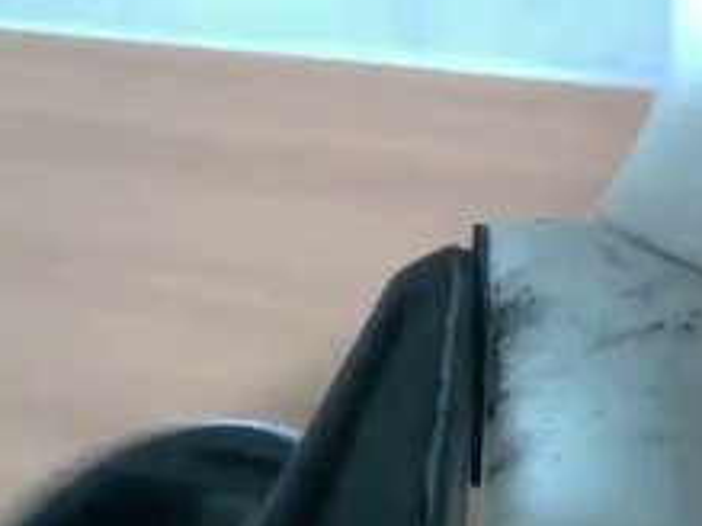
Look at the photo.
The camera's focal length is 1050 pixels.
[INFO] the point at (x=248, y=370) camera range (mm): 696
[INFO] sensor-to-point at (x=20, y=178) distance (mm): 907
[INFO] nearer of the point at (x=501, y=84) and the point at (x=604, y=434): point at (x=604, y=434)
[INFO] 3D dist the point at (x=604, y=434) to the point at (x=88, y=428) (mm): 617
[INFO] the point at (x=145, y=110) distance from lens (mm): 922
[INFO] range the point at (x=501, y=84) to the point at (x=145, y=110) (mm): 298
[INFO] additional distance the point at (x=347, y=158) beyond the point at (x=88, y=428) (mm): 125
